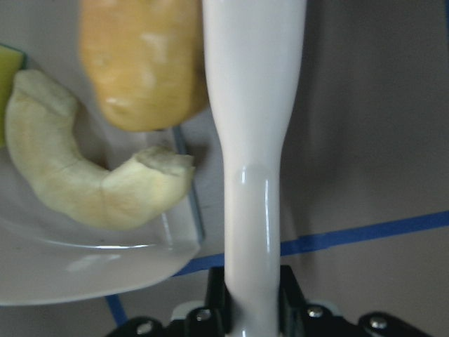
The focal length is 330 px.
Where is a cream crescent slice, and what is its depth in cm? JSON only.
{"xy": [122, 198], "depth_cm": 17.8}
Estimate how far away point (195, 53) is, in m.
0.143
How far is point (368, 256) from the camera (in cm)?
20.4
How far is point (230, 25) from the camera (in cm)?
11.9
